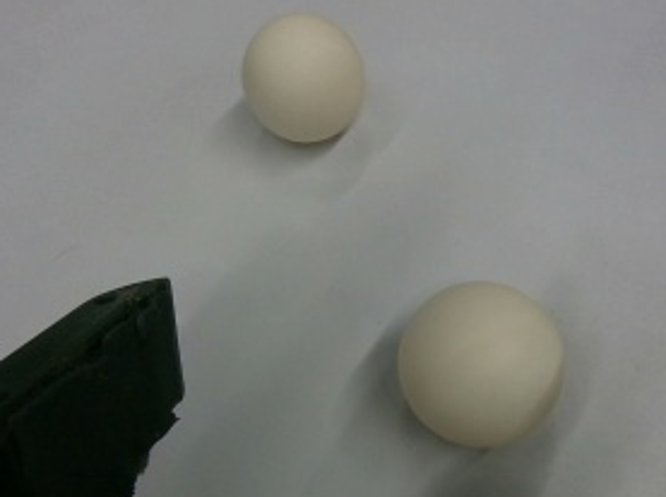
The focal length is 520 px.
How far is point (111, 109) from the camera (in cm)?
19.5
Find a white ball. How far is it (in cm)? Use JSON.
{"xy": [482, 356], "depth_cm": 11.3}
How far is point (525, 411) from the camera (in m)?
0.116
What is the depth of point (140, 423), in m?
0.076
